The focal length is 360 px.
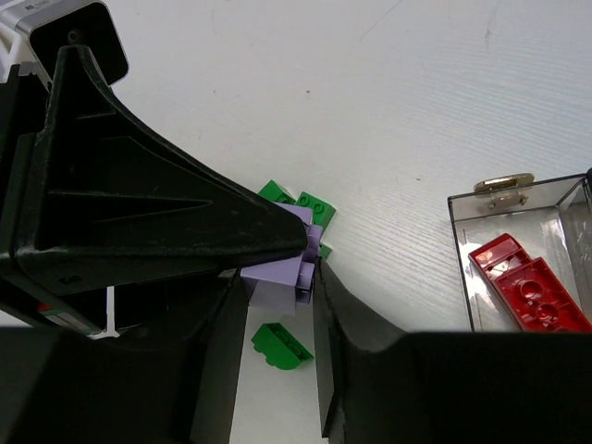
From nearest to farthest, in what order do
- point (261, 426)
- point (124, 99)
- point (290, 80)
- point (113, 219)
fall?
1. point (113, 219)
2. point (261, 426)
3. point (290, 80)
4. point (124, 99)

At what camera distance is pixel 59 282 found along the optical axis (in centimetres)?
10.4

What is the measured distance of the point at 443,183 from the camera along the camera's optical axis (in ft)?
1.01

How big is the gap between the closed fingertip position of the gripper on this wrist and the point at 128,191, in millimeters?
64

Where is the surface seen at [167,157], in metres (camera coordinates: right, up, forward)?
(-0.047, 0.025, 0.131)

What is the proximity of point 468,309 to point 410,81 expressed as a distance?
21.1cm

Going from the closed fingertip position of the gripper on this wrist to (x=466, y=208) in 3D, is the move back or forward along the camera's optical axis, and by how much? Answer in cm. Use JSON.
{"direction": "forward", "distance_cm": 11.5}

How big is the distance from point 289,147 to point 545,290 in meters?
0.26

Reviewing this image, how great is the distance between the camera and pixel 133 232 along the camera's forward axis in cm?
11.4

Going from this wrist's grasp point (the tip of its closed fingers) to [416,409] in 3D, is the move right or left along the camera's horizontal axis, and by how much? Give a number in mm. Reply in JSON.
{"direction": "right", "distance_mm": 17}

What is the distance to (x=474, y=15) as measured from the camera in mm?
328

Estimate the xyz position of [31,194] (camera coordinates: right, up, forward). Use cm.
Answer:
(-7.4, 0.9, 10.0)

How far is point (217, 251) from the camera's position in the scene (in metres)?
0.11

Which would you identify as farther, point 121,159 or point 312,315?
point 312,315

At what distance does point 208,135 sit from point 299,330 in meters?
0.25

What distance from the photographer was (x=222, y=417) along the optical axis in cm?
8.9

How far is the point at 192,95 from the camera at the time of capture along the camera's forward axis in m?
0.45

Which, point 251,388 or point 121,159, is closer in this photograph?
point 121,159

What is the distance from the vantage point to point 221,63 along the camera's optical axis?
442mm

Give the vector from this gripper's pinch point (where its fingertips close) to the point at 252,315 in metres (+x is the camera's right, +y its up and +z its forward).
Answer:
(-0.037, -0.070, 0.205)

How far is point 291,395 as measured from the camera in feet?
1.06

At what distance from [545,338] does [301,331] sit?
0.31 metres

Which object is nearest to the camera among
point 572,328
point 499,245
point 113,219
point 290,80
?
point 113,219

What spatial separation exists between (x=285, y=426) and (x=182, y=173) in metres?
0.27

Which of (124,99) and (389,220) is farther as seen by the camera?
(124,99)

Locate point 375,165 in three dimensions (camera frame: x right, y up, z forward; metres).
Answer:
(0.073, 0.058, 0.337)

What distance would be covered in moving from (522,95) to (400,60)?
0.11 m
